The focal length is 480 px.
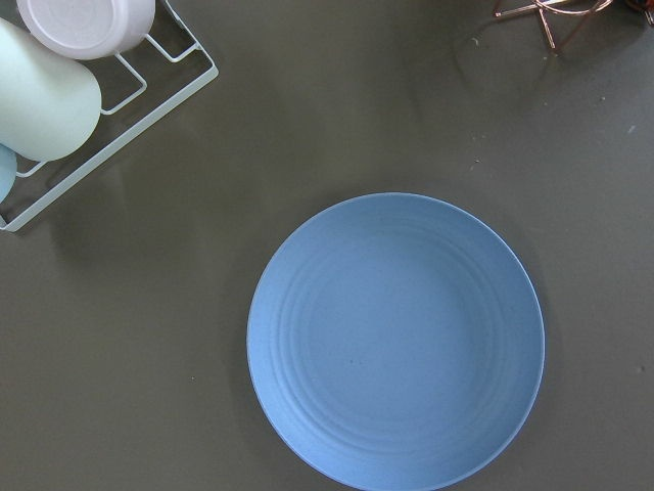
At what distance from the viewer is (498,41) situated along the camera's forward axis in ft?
1.351

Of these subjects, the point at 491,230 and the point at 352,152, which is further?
the point at 352,152

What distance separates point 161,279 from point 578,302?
0.344 metres

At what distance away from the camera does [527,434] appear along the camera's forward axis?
376mm

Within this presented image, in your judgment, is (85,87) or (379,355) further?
(379,355)

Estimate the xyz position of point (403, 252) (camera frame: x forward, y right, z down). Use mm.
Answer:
(392, 62, 3)

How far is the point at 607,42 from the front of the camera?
0.408 m

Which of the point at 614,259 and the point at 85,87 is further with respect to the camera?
the point at 614,259

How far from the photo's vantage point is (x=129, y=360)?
0.393m

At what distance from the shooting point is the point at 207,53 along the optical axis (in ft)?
1.378

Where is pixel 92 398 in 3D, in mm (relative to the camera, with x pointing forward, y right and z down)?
(391, -194, 124)

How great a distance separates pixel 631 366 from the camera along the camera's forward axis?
0.378m

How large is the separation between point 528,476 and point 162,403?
29.8 centimetres

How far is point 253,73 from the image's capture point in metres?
0.417

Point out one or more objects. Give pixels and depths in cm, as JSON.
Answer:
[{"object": "light-blue plate", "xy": [398, 344], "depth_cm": 38.5}]

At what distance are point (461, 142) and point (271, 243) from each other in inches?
7.19

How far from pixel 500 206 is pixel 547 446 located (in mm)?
195

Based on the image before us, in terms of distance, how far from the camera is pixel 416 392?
1.247ft
